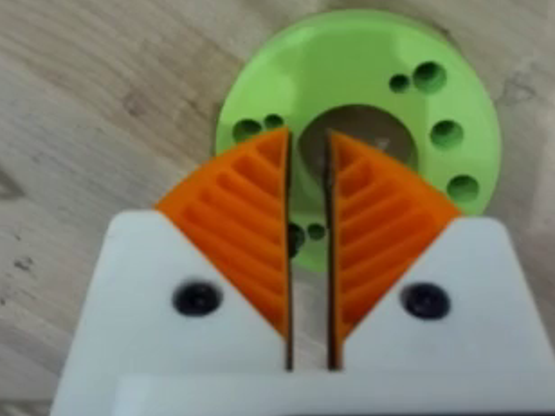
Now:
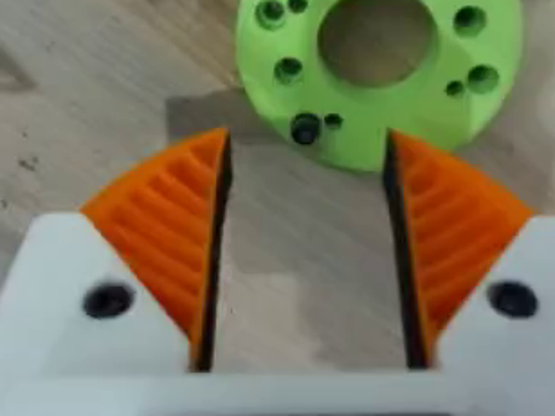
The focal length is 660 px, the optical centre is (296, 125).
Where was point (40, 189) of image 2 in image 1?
[36, 288]
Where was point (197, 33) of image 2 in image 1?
[179, 141]
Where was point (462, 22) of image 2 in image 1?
[438, 136]
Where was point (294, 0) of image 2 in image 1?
[271, 117]
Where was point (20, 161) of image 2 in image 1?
[15, 262]
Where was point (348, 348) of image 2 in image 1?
out of view
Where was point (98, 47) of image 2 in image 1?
[83, 157]
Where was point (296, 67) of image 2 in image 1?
hidden
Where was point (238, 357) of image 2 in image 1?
out of view
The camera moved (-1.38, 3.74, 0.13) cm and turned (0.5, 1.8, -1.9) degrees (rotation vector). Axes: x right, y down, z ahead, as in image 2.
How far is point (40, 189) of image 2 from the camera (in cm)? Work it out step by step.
In image 1: (36, 288)
Lens distortion: small
Without the rotation = (36, 288) rotated by (-0.5, -1.8, 1.9) degrees = (6, 287)
Disparity in y = 287 − 189 = 98 px
Pixels from centre = 287 − 125 = 162 px
Depth = (focal length × move down − pixels from centre × move ahead) ÷ disparity = (660 × 3.74 − 162 × 0.13) ÷ 98 = (2468.4 − 21.06) ÷ 98 = 2447.34 ÷ 98 = 25.0 cm
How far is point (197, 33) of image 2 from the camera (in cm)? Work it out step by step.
In image 1: (179, 141)
Lens distortion: small
Without the rotation = (179, 141) rotated by (-0.5, -1.8, 1.9) degrees = (157, 143)
Disparity in y = 143 − 33 = 110 px
Pixels from centre = 143 − 125 = 18 px
Depth = (focal length × move down − pixels from centre × move ahead) ÷ disparity = (660 × 3.74 − 18 × 0.13) ÷ 110 = (2468.4 − 2.34) ÷ 110 = 2466.06 ÷ 110 = 22.4 cm
